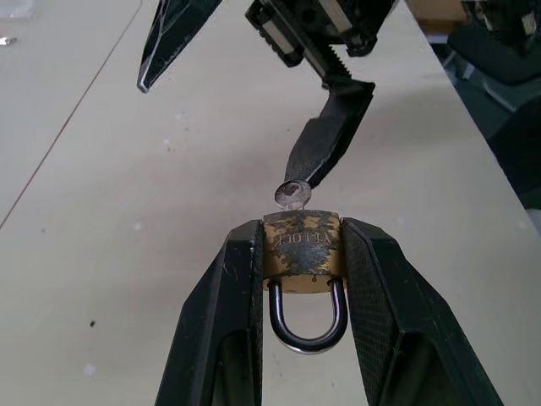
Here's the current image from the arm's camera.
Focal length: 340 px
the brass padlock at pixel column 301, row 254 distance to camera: 9.0 centimeters
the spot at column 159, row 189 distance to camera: 25.0 centimeters
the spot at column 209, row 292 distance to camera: 6.8 centimeters
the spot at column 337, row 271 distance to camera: 9.0 centimeters
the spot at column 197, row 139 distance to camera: 28.5 centimeters
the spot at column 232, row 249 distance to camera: 7.8 centimeters
